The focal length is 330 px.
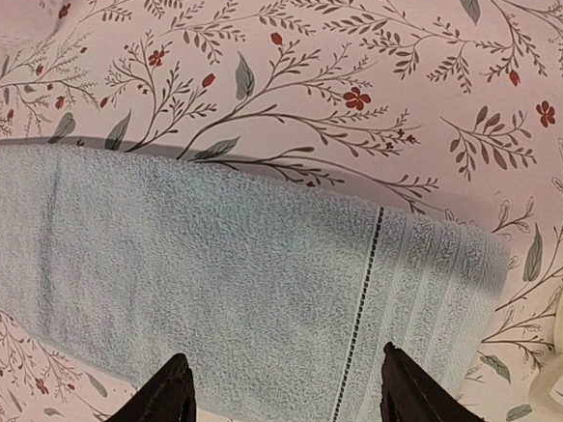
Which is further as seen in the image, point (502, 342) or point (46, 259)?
point (46, 259)

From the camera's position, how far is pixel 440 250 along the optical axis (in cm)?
16.0

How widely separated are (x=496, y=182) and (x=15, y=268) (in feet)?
1.16

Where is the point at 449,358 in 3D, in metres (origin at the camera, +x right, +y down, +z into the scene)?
(0.097, 0.087, 0.162)

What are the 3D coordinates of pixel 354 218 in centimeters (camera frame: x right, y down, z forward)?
(3.8, 0.4, 17.0)

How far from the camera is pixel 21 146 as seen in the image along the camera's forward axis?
0.701ft

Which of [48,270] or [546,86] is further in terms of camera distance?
[48,270]

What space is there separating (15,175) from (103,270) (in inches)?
4.89

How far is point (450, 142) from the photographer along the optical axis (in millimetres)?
168

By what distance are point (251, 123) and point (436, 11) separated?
5.58 inches

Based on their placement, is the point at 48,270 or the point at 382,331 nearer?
the point at 382,331

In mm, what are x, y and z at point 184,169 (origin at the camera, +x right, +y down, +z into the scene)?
(-56, -24, 185)

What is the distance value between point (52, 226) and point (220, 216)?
0.444 feet

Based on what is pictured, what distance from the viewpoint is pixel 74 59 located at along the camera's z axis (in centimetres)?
21.5

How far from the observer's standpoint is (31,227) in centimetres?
20.5

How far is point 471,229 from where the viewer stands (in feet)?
0.53

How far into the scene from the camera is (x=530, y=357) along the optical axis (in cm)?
15.6

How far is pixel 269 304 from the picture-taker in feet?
0.59

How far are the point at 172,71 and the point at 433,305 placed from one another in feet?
0.70

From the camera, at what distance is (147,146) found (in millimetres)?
200

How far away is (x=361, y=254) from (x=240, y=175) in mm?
79
